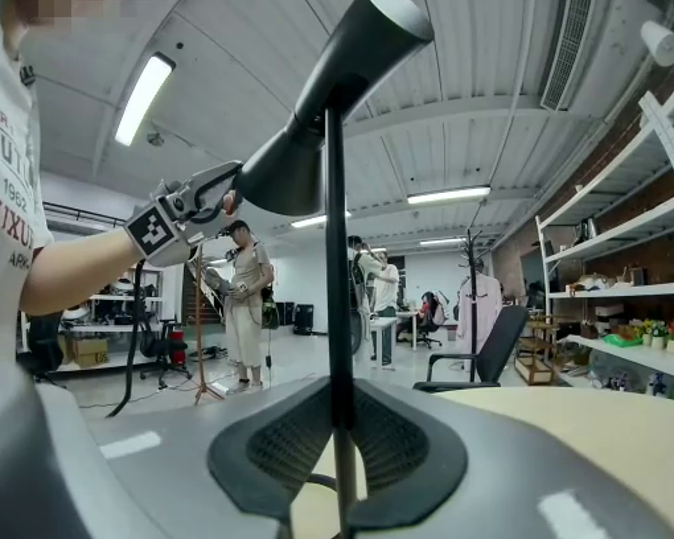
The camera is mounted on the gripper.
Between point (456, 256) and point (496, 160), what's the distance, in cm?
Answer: 294.3 centimeters.
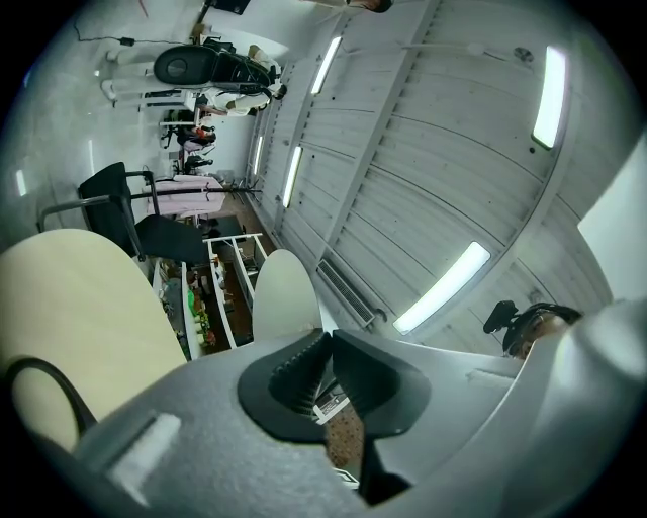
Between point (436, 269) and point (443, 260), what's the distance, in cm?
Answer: 13.2 centimeters.
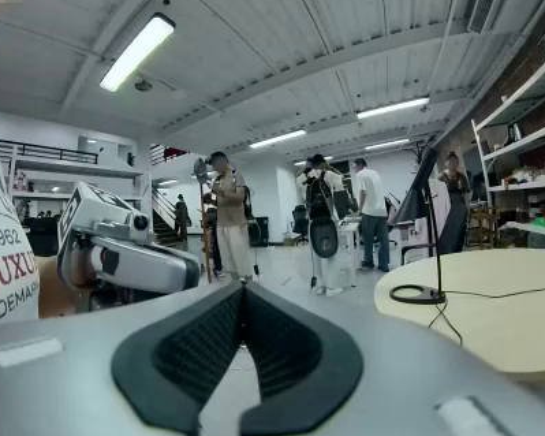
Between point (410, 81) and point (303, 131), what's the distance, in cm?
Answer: 206.6 centimeters.
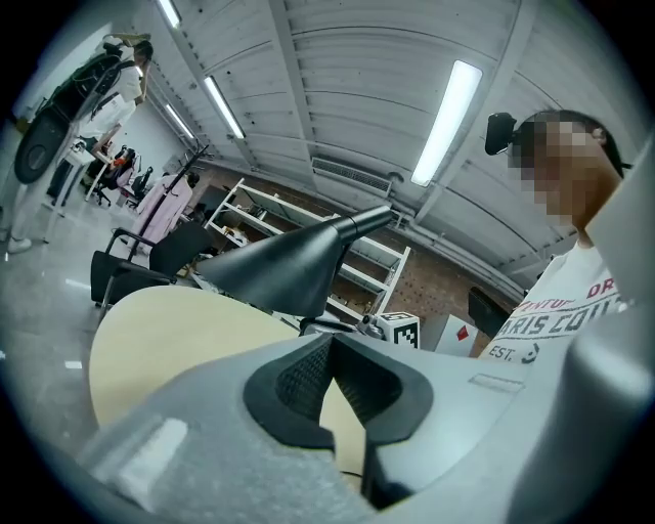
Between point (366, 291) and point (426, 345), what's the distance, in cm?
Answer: 108.2 centimeters.
